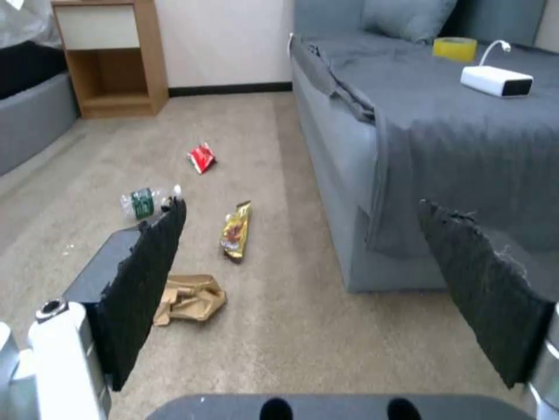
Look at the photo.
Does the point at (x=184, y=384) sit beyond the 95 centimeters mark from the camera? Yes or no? No
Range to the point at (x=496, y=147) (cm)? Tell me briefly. About 46.8 centimeters.
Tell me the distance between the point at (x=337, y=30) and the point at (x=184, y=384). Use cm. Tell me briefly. approx 160.6 centimeters
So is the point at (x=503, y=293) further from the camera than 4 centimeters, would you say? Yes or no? Yes
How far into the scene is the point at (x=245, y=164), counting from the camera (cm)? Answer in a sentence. It's roughly 115.5 centimeters from the lens.
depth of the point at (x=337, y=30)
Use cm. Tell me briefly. Approximately 164.3 centimeters.
